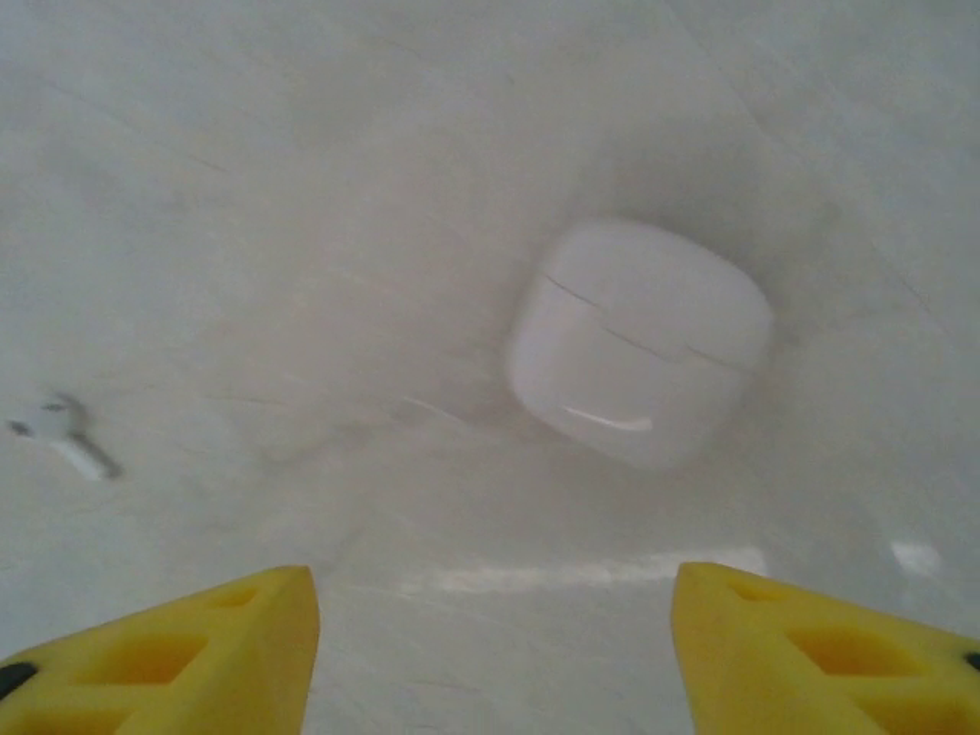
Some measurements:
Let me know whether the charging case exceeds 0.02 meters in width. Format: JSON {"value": true}
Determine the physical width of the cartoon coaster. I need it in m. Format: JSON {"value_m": null}
